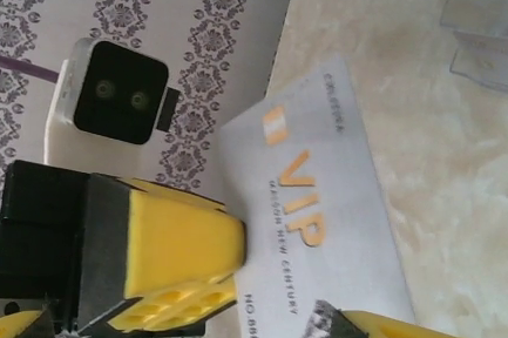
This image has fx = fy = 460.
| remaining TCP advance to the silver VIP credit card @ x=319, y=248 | 3.7 centimetres. |
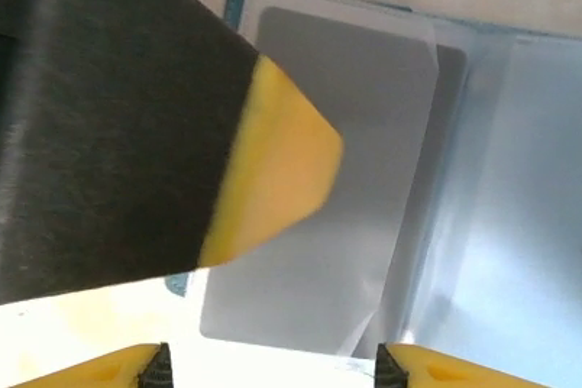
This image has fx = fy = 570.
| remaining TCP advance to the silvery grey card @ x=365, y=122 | 7.7 centimetres. |
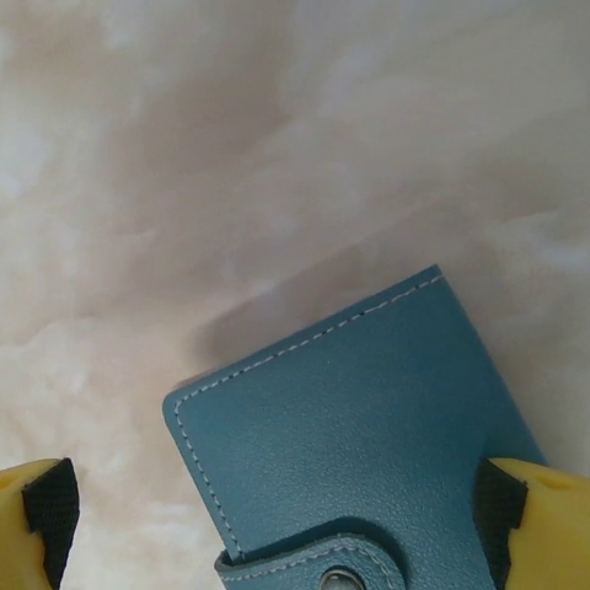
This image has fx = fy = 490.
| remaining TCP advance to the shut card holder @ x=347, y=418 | 1.3 centimetres. |
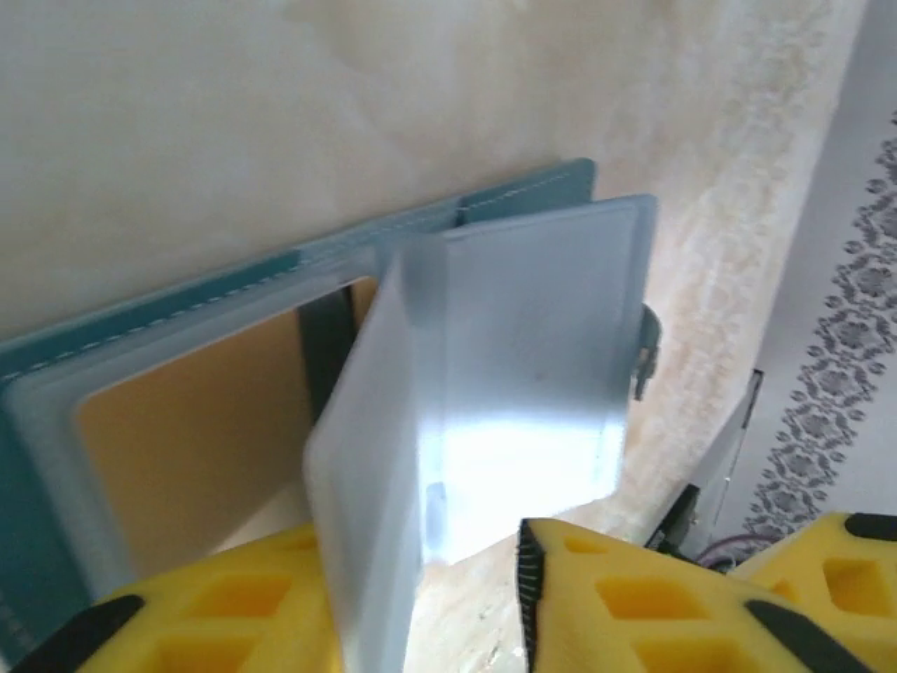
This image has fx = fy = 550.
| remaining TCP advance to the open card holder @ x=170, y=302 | 0.7 centimetres. |
